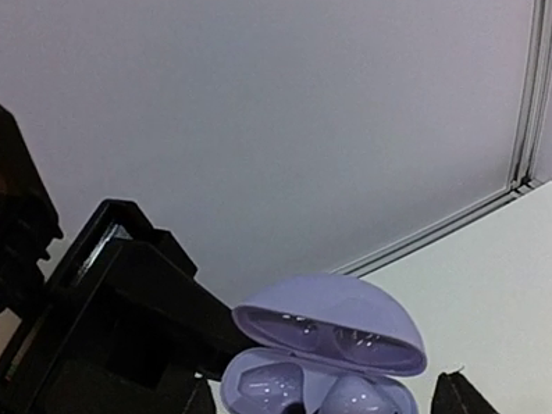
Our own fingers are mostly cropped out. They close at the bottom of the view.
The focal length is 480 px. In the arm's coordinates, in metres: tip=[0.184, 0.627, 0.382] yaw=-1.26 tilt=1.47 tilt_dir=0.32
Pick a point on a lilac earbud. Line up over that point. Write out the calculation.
Lilac earbud: pixel (358, 407)
Spot straight below the gripper: (325, 410)
Gap right in the picture ≈ 0.007 m
Gap up in the picture ≈ 0.000 m
Picture right, in the arm's axes = (cos(yaw), sin(yaw)) = (cos(-1.26), sin(-1.26)) = (0.306, -0.952)
Picture up, in the arm's axes = (-sin(yaw), cos(yaw)) = (0.952, 0.306)
Move = gap right × picture right + gap up × picture up = 0.007 × (0.306, -0.952) + 0.000 × (0.952, 0.306) = (0.002, -0.007) m
Target = tip + move = (0.184, 0.627) + (0.002, -0.007) = (0.186, 0.620) m
Length of the move = √(0.002² + (-0.007)²) = 0.007 m
Lined up before moving (within 0.02 m)? 0.007 < 0.02, so yes
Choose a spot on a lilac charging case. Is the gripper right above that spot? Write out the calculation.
Lilac charging case: pixel (326, 329)
Spot straight below the gripper: (325, 410)
Gap right in the picture ≈ 0.000 m
Gap up in the picture ≈ 0.018 m
Picture right, in the arm's axes = (cos(yaw), sin(yaw)) = (cos(-1.26), sin(-1.26)) = (0.306, -0.952)
Picture up, in the arm's axes = (-sin(yaw), cos(yaw)) = (0.952, 0.306)
Move = gap right × picture right + gap up × picture up = 0.000 × (0.306, -0.952) + 0.018 × (0.952, 0.306) = (0.017, 0.006) m
Target = tip + move = (0.184, 0.627) + (0.017, 0.006) = (0.201, 0.633) m
Length of the move = √(0.017² + 0.006²) = 0.018 m
Lined up (within 0.02 m)? 0.018 < 0.02, so yes
